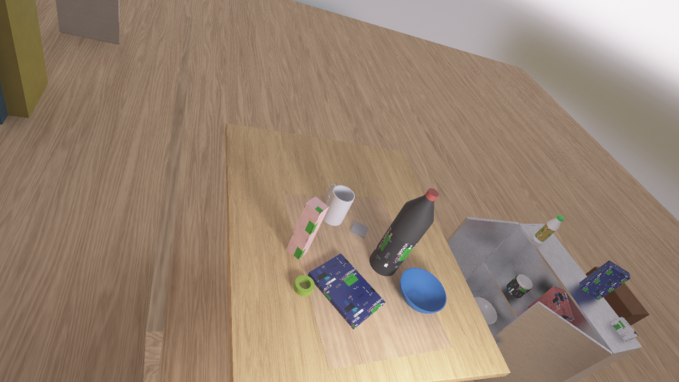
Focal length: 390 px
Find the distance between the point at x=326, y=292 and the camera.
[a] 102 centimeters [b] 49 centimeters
a
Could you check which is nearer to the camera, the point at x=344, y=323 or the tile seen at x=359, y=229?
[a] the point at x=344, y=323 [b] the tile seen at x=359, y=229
a
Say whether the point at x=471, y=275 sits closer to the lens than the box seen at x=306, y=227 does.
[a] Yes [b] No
b
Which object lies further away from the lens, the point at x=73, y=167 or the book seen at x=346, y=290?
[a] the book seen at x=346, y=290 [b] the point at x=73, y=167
b
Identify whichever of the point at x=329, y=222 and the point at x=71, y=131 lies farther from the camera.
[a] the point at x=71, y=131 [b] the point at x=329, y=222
a
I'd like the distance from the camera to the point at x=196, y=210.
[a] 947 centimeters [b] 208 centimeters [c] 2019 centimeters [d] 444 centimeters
b
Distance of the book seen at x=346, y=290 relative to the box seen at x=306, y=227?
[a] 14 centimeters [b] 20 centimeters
b
